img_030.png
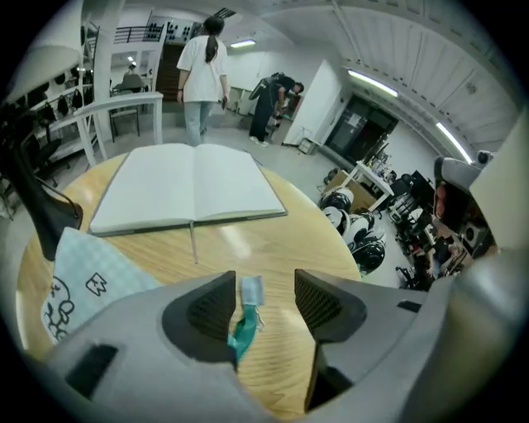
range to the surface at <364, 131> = 353cm
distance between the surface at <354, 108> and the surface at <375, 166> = 421cm
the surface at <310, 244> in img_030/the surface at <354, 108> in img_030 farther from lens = the surface at <354, 108> in img_030
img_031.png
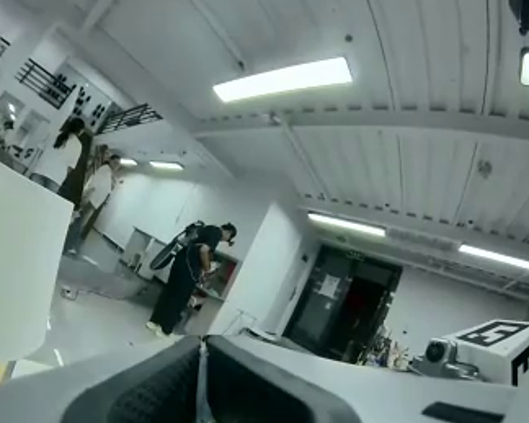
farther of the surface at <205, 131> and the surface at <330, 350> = the surface at <330, 350>
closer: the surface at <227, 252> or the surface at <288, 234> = the surface at <227, 252>
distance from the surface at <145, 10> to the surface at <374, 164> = 305cm
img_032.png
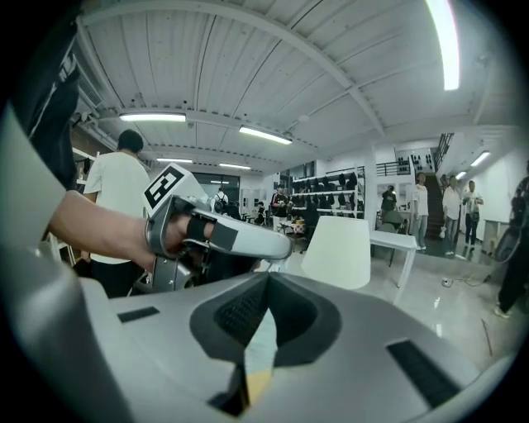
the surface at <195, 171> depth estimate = 463cm
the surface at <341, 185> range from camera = 251cm
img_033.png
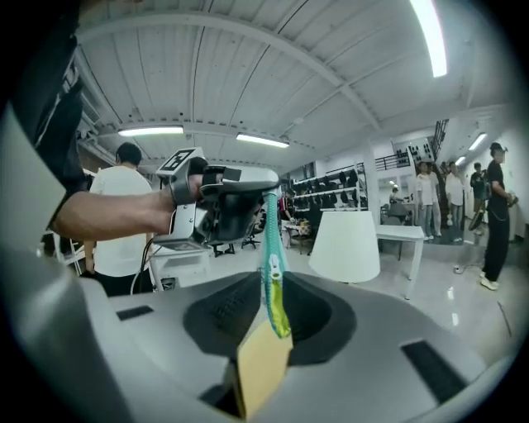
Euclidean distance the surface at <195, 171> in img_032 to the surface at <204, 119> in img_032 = 316cm
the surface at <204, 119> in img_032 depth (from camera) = 200cm
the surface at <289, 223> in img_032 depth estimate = 303cm
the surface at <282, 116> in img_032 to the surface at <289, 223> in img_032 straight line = 243cm
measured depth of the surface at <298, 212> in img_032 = 334cm
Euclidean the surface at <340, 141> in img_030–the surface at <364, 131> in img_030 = 107cm
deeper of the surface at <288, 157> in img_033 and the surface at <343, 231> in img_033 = the surface at <288, 157> in img_033
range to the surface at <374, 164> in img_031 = 301cm
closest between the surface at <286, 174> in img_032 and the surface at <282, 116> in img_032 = the surface at <282, 116> in img_032
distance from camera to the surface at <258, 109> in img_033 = 195cm
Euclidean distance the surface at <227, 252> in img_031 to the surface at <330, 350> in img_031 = 321cm
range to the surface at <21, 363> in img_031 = 29cm
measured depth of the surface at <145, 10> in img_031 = 188cm
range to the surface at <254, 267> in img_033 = 233cm
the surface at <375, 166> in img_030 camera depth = 138cm
